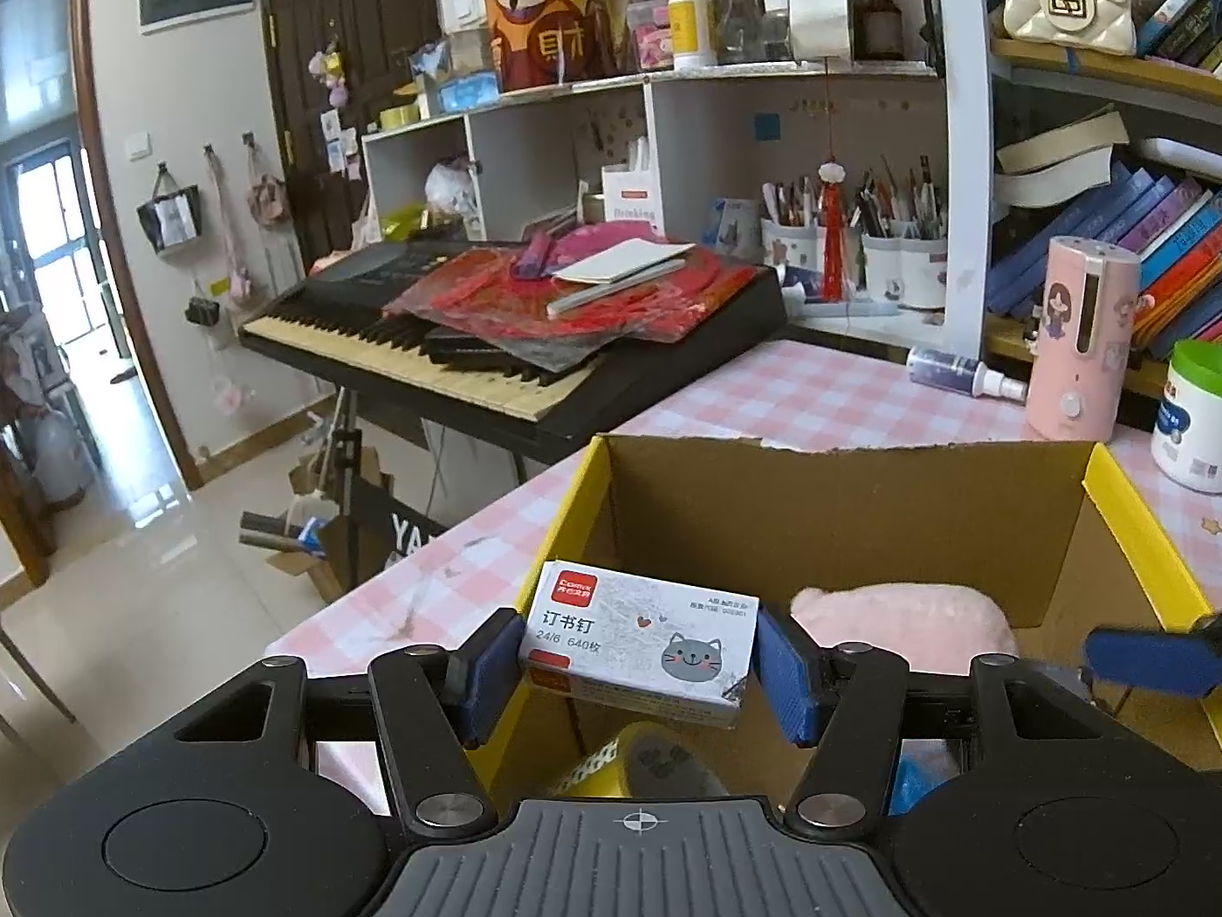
> Please work out how wide the cardboard box at (x=628, y=642) is. Report lengths in mm.
about 32 mm
> Who's closer to the camera, the cardboard box at (x=628, y=642) or the pink plush toy at (x=938, y=630)?
the cardboard box
> how big is the cardboard box at (x=628, y=642) lengthwise
Report lengths in mm.
about 52 mm
